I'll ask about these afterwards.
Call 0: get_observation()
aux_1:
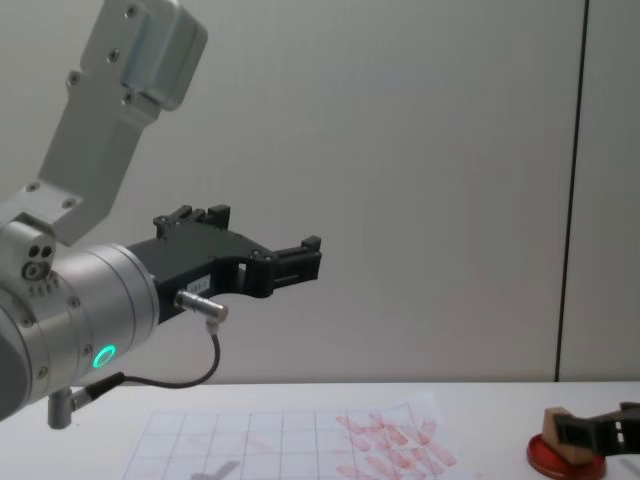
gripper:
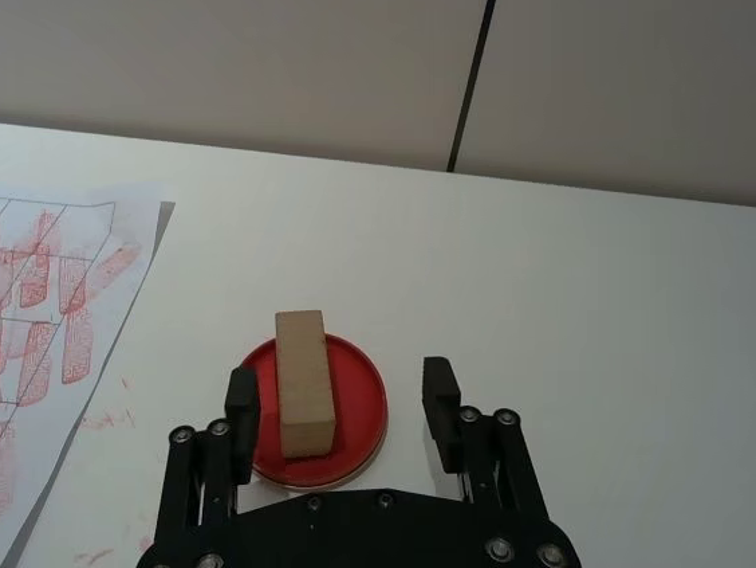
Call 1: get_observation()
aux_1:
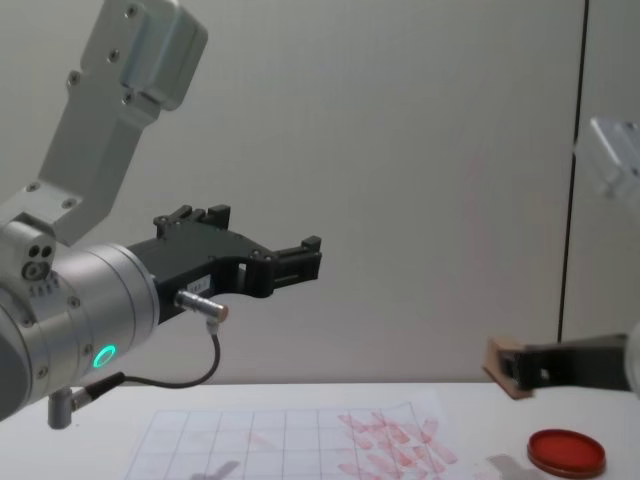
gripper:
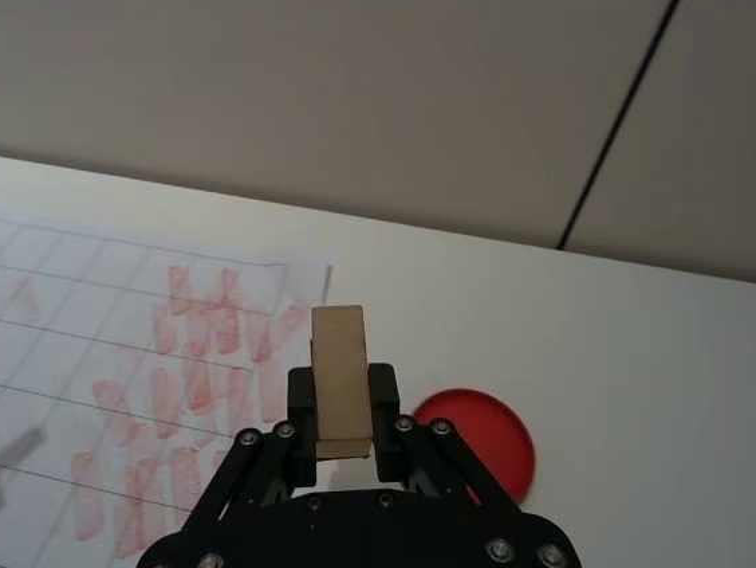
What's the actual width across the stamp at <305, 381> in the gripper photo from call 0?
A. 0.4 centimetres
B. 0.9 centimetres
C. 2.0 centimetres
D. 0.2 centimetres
C. 2.0 centimetres
